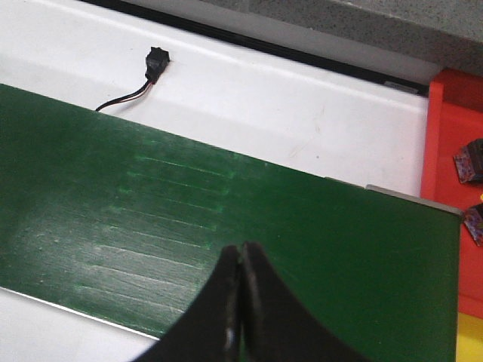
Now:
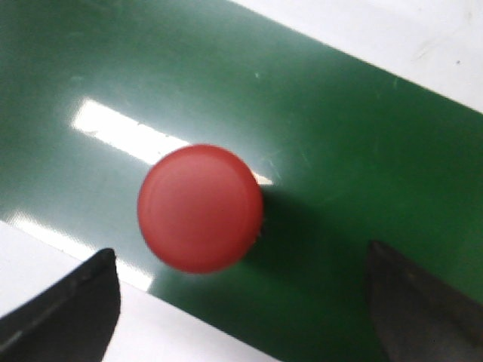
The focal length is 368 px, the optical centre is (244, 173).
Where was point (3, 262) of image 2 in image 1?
out of view
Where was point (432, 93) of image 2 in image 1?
[288, 168]
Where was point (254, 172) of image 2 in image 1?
hidden
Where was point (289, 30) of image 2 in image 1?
[200, 142]
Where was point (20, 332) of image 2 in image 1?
on the gripper
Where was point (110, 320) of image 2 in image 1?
on the gripper
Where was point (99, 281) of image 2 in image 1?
on the gripper
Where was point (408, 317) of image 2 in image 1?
on the gripper
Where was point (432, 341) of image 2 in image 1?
on the gripper
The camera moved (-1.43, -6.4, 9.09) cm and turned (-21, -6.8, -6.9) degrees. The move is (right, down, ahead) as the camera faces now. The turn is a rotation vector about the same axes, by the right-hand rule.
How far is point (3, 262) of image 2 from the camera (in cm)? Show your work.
Match in image 1: out of view, so can't triangulate
Depth ~ 23.9 cm
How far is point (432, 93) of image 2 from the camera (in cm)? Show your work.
Match in image 1: (288, 168)
Lens distortion: small
With the camera's turn undone = (288, 168) rotated by (21, 6.8, 6.9) degrees = (348, 33)
Parallax in x = 348 - 432 = -84 px
Pixels from centre = 348 - 244 = 104 px
Depth = (focal length * move right - pixels from centre * move ahead) / parallax = (368 * (-1.43) - 104 * 9.09) / (-84) = (-526.24 - 945.36) / (-84) = -1471.6 / (-84) = 17.5 cm
